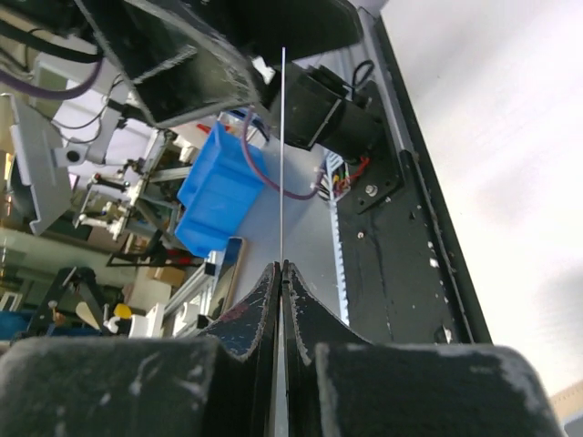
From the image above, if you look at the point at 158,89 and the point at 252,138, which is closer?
the point at 158,89

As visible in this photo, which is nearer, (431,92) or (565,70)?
(565,70)

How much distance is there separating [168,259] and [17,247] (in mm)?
2204

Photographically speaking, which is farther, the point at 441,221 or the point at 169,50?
the point at 441,221

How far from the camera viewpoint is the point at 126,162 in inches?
114.39

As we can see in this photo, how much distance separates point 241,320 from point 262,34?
15.6 cm

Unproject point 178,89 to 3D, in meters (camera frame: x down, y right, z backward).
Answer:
(-0.061, -0.052, -0.165)

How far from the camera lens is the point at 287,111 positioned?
37.3cm

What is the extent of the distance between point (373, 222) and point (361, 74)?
26.1 cm

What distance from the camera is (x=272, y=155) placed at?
718mm

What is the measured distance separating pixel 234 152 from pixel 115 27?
1.658 ft

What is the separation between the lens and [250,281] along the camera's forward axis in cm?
61.6

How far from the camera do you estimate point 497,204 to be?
28.4 centimetres

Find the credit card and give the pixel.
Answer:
[282, 155]

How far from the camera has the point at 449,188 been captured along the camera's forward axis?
0.33 meters

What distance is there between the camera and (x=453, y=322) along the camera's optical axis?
28.2 centimetres

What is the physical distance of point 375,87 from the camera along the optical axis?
472mm

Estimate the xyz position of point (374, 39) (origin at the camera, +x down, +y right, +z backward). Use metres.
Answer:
(-0.277, 0.127, -0.539)
